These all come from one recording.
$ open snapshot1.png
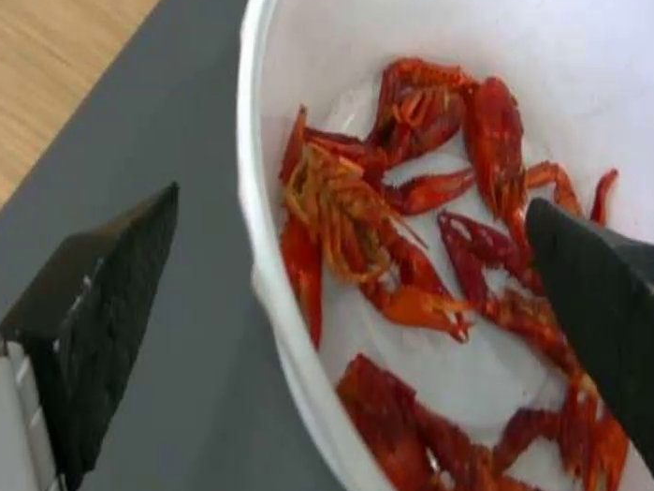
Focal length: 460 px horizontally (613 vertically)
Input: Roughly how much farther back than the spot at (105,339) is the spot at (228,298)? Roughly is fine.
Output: 5 inches
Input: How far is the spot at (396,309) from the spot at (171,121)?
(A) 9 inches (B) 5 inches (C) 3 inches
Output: (B)
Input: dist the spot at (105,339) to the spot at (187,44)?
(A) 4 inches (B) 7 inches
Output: (B)
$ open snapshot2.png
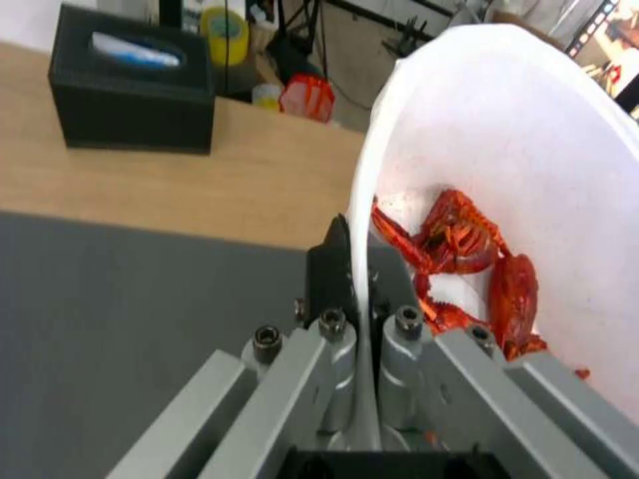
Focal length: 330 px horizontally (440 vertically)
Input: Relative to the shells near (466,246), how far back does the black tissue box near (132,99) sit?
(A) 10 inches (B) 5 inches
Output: (A)
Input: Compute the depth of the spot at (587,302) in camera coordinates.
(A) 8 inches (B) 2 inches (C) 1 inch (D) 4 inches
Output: (A)
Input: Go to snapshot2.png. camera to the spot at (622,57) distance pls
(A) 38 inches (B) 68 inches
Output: (A)
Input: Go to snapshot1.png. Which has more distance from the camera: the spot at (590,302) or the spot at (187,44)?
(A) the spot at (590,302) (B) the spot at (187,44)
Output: (B)
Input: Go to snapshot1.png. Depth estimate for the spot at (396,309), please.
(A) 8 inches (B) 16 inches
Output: (A)
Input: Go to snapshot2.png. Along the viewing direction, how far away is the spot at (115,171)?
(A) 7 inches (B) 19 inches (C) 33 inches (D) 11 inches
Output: (B)
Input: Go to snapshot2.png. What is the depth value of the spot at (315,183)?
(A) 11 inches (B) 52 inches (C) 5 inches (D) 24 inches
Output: (D)
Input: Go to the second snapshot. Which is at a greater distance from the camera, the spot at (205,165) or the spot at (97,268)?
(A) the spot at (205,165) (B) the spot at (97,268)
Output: (A)
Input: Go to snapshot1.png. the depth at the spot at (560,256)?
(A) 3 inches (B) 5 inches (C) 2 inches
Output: (B)
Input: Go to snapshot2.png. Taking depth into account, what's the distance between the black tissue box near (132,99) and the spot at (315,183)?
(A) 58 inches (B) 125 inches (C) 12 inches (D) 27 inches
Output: (C)
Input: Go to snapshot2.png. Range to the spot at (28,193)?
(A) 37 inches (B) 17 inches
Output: (B)
